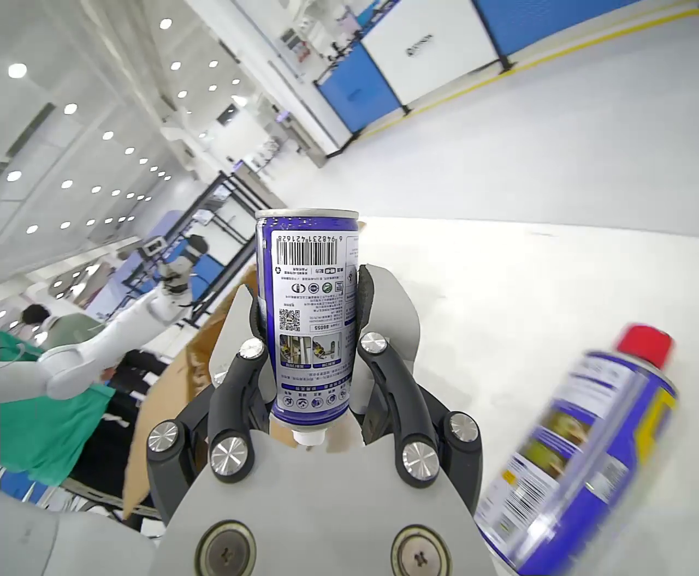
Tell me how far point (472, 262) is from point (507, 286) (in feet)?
0.237

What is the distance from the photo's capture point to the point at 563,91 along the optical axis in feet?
4.782

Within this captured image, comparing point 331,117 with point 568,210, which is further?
point 331,117

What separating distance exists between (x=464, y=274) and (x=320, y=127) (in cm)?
458.0

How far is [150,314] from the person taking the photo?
26.68 inches

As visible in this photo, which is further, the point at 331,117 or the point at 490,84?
the point at 331,117

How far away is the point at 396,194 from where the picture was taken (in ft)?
7.343

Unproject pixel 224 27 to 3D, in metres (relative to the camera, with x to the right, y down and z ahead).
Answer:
(-1.315, -3.313, 3.182)

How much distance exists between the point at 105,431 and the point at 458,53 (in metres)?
3.727

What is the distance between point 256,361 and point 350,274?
0.154 ft

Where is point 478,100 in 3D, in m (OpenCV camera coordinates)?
(1.344, -1.657, 2.204)

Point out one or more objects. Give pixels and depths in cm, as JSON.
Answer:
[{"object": "blue spray can", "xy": [310, 263], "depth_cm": 9.8}]

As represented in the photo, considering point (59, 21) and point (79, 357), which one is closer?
point (79, 357)

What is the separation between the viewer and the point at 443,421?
7.7 centimetres

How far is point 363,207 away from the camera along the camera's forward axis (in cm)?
255.7

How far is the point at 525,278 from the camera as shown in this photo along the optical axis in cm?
30.6

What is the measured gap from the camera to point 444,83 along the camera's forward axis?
2.760m

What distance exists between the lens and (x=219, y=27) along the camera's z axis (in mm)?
3196
